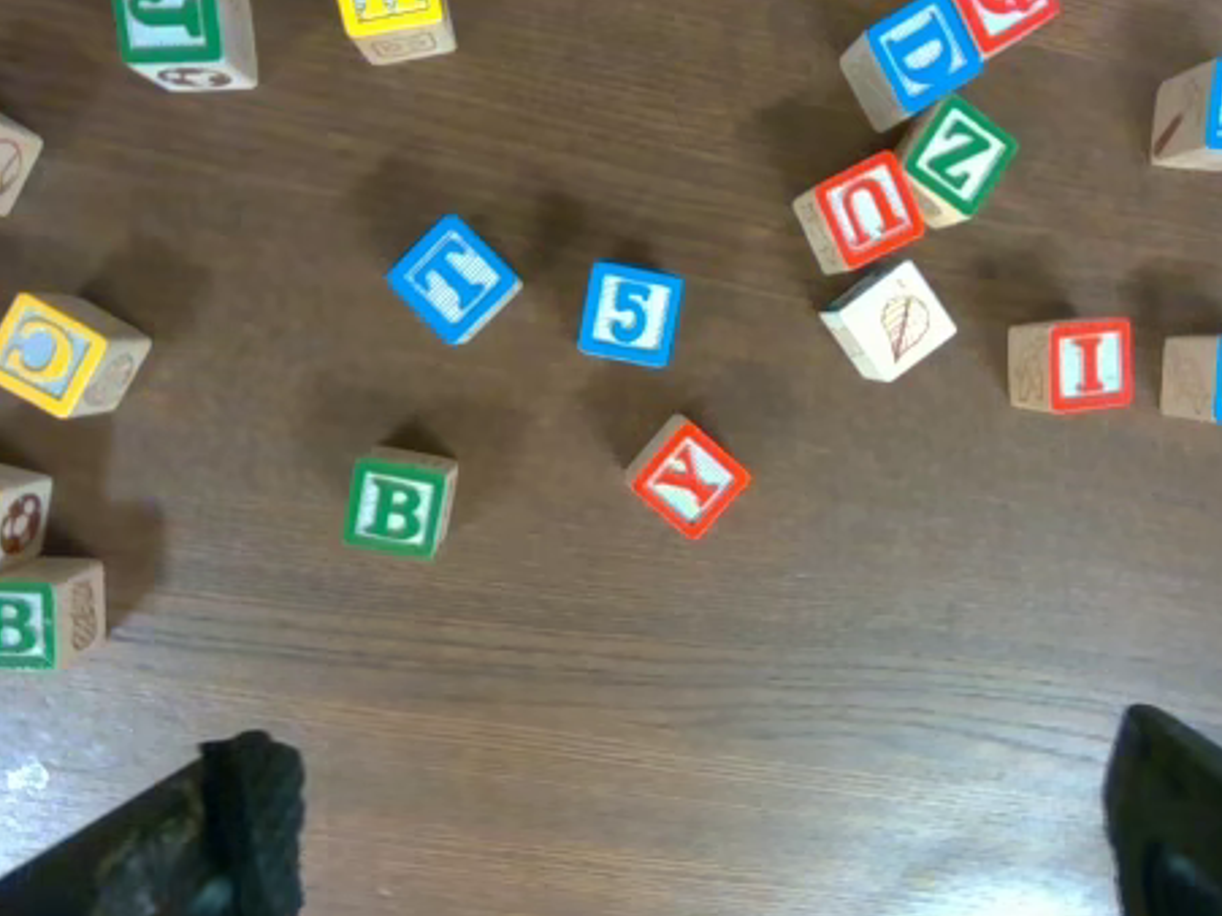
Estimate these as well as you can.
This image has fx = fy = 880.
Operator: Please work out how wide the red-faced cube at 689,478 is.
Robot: ~0.033 meters.
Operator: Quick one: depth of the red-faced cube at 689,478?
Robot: ~0.298 meters.
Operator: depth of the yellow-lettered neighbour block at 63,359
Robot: ~0.274 meters.
